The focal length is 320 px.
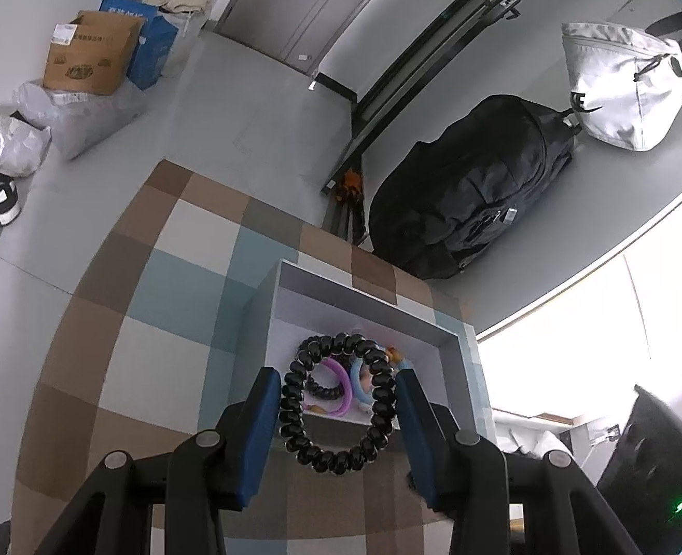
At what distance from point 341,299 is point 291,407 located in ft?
0.425

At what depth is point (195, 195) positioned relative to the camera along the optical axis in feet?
0.877

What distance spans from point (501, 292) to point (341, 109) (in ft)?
6.204

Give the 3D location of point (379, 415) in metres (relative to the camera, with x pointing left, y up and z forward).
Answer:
(-0.014, -0.049, 0.107)

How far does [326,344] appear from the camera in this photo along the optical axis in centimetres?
13.7

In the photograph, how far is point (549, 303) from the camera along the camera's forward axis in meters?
0.460

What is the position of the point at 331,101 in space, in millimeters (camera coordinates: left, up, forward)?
(59, 1221, 1980)

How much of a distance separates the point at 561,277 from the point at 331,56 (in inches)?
88.68

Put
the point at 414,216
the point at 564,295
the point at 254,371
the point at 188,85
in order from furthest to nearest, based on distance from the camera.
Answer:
the point at 188,85, the point at 414,216, the point at 564,295, the point at 254,371

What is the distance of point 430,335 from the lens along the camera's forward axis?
0.274 m

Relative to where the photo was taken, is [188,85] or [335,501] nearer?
[335,501]

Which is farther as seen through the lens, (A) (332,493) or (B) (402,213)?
(B) (402,213)

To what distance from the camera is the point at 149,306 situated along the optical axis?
7.40 inches

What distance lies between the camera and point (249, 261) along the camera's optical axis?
26.6 centimetres

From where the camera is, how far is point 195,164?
0.894 m

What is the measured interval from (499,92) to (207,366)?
974 millimetres

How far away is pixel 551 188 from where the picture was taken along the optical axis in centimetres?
48.6

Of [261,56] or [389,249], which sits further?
[261,56]

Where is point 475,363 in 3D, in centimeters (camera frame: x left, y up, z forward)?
(-17.8, -11.0, 38.5)

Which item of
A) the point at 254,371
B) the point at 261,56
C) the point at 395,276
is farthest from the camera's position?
the point at 261,56

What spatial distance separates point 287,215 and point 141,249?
162 millimetres

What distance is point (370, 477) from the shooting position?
21.2cm

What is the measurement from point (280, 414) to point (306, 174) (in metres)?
1.219
